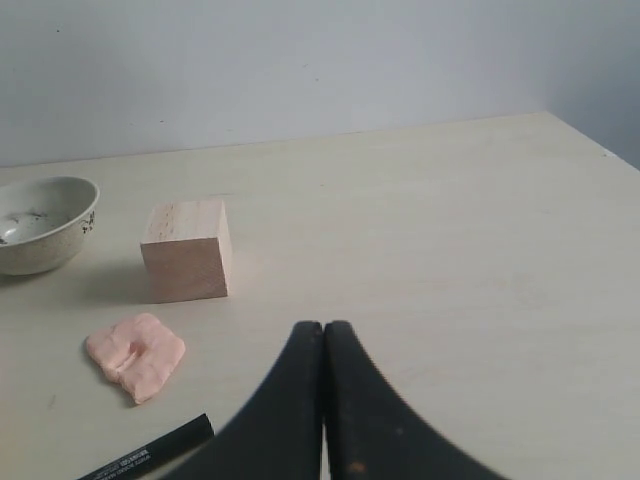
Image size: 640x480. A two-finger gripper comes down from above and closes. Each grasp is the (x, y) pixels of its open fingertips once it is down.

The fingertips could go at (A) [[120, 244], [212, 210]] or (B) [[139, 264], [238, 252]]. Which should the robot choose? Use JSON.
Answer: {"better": "B", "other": "slips"}

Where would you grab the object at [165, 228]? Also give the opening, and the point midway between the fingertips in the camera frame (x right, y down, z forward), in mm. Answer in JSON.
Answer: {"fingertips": [[138, 255], [243, 244]], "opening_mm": 88, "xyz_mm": [-109, 25, 422]}

